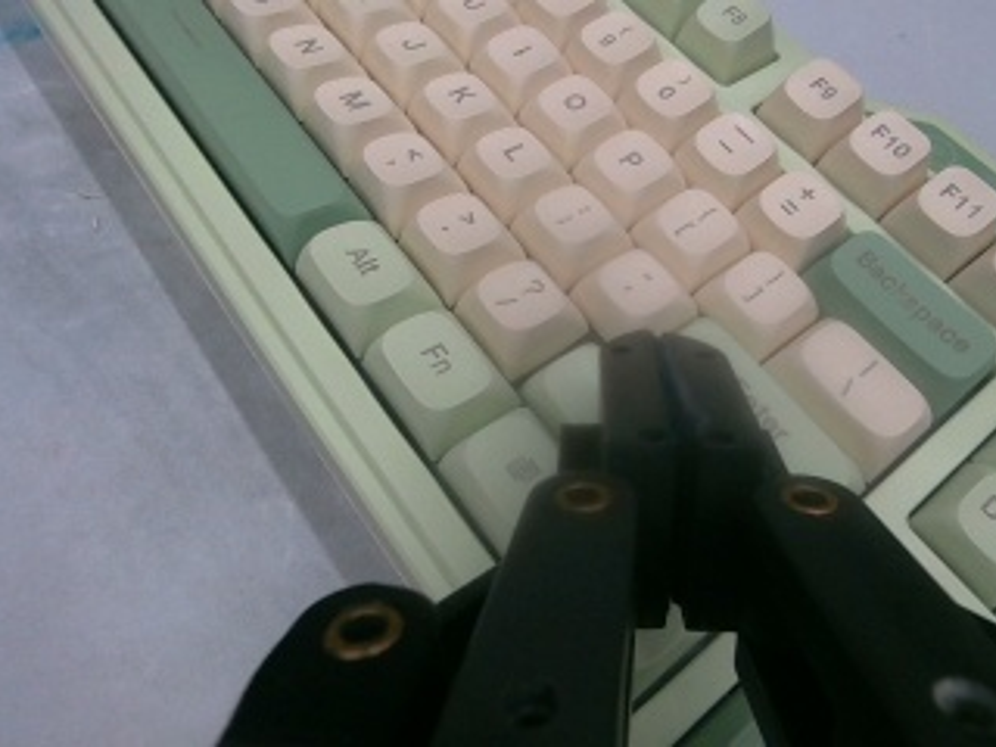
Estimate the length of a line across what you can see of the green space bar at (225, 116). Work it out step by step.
Actual size: about 1.7 cm
Edge pixels: (196, 139), (265, 87)
Size in the image = sqrt((265 - 196)^2 + (139 - 87)^2) = 86 px
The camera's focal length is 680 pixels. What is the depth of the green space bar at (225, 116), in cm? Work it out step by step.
Distance from the camera = focal length * actual size / size in the image = 680 * 1.7 / 86 = 13.4 cm
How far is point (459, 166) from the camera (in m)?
0.135
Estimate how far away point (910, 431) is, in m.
0.115
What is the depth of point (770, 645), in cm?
7.0
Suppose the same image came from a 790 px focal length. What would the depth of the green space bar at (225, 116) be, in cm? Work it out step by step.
Distance from the camera = focal length * actual size / size in the image = 790 * 1.7 / 86 = 15.6 cm
